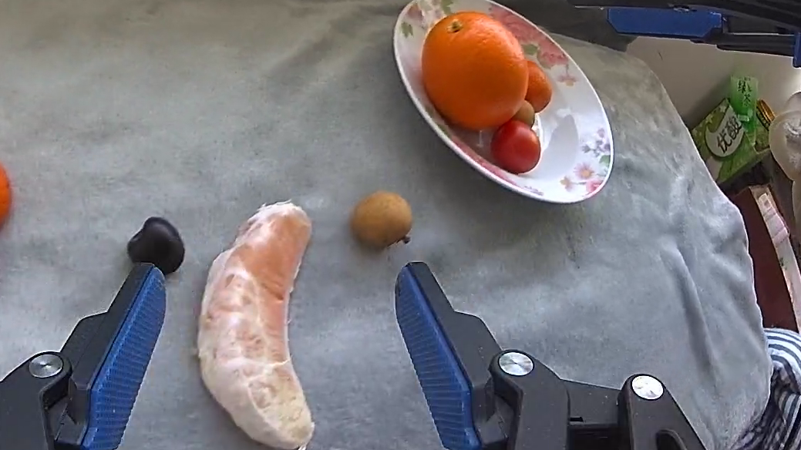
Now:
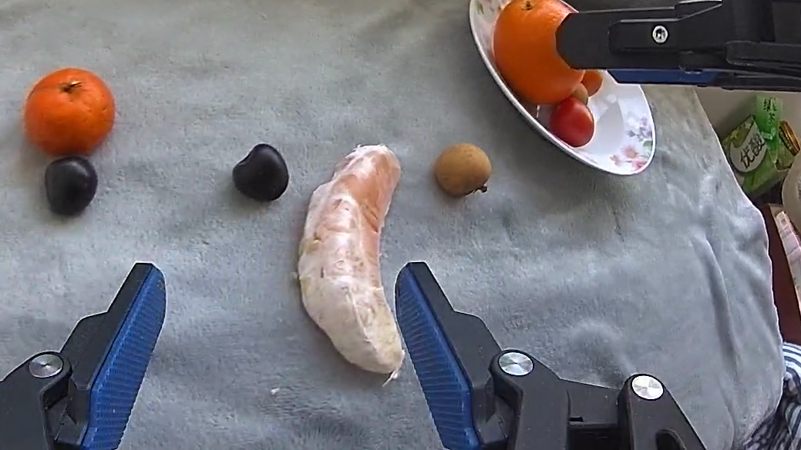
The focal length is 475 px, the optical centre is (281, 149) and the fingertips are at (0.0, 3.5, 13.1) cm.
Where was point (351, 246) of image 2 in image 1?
[245, 324]
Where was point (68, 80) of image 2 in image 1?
out of view
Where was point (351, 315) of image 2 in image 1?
[244, 398]
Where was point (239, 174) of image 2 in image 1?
[132, 251]
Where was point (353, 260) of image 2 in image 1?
[247, 340]
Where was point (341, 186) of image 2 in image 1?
[236, 259]
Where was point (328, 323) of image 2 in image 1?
[226, 402]
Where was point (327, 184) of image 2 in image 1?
[226, 253]
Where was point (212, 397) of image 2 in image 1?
out of view
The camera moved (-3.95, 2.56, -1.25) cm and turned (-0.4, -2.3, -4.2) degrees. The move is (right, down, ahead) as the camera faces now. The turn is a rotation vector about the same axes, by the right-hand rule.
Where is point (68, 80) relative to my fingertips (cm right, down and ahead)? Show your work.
Same point in image 1: out of view, so can't triangulate
Depth by eye ~ 18.6 cm
Right of the camera ~ -9.0 cm
Down from the camera ~ -2.9 cm
From the fingertips = (right, down, depth) - fingertips = (-9.0, -2.9, 18.6) - (0.0, 3.5, 13.1) = (-9.0, -6.4, 5.5) cm
Would the fingertips close on that exact spot? no
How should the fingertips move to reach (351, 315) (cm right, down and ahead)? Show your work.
Same point in image 1: (244, 398)
Lens distortion: too large to triangulate
Depth by eye ~ 16.7 cm
Right of the camera ~ 2.6 cm
Down from the camera ~ 6.2 cm
From the fingertips = (right, down, depth) - fingertips = (2.6, 6.2, 16.7) - (0.0, 3.5, 13.1) = (2.6, 2.7, 3.6) cm
Would the fingertips close on that exact spot? no
